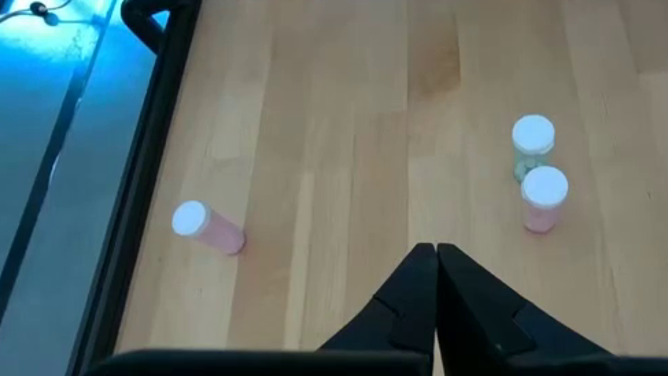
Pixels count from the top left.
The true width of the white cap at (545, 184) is 26 mm.
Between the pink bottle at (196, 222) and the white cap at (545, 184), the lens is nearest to the white cap.
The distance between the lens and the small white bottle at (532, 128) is 286 mm.
